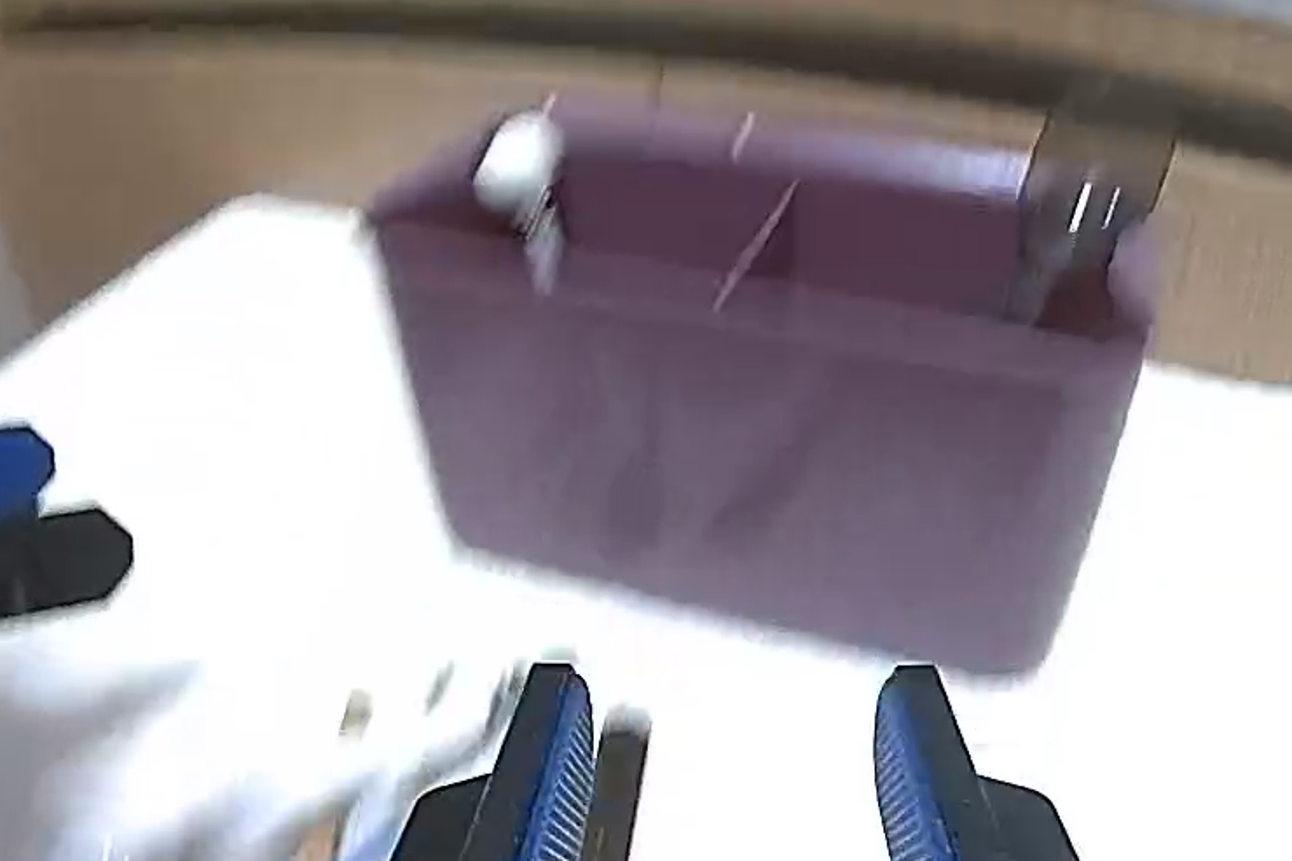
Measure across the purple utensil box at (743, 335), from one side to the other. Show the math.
Physical size: about 12.7 cm
Opposite edges: (684, 601), (790, 132)
Size in pixels = sqrt((790 - 684)^2 + (601 - 132)^2) = 481 px
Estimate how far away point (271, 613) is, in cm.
28.7
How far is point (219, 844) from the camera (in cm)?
22.5
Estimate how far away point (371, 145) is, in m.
0.456
